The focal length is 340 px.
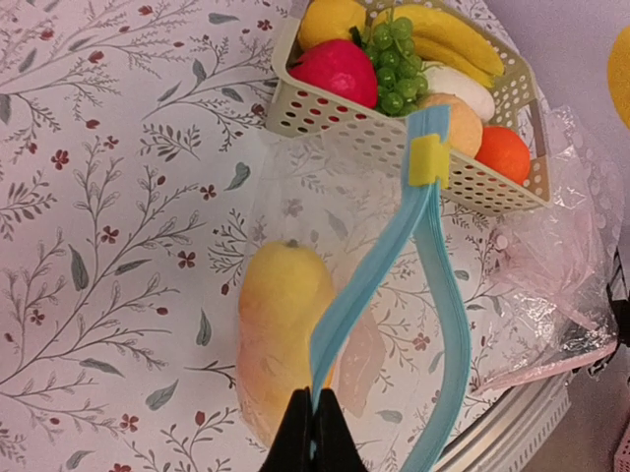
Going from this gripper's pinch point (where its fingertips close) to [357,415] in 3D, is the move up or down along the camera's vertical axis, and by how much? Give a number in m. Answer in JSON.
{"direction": "down", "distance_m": 0.103}

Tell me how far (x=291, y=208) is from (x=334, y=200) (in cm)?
3.3

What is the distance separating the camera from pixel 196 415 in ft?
0.695

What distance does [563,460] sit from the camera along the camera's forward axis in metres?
0.334

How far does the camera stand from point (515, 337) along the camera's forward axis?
332mm

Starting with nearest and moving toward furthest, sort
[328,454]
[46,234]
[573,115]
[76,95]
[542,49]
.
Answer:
[328,454] < [46,234] < [76,95] < [573,115] < [542,49]

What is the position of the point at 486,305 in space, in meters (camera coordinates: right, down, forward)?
(0.189, 0.080, 0.324)

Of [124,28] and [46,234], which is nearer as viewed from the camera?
[46,234]

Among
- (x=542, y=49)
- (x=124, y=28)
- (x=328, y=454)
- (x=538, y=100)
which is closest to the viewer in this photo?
(x=328, y=454)

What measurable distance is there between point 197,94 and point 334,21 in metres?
0.136

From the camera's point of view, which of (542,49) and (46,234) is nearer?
(46,234)

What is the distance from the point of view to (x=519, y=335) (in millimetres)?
335

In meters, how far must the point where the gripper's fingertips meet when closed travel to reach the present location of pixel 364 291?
0.039

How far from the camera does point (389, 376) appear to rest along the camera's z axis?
269 millimetres

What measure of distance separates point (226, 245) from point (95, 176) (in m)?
0.119

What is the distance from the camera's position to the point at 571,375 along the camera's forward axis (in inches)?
14.29

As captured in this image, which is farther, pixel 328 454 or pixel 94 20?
pixel 94 20

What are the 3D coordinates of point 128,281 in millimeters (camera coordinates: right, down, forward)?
(-133, 36, 217)

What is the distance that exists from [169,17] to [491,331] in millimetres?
471

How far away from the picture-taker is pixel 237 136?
268 mm

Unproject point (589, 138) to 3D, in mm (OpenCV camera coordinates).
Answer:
(461, -156, 412)

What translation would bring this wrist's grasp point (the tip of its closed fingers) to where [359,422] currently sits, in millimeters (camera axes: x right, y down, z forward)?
(40, 110, 158)

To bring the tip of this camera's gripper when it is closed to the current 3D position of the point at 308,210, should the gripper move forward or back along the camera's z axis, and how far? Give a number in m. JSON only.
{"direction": "forward", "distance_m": 0.158}

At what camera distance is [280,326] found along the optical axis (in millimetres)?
145

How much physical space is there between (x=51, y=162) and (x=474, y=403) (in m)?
0.457

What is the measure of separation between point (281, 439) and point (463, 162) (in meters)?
0.249

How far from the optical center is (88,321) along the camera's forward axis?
0.200 m
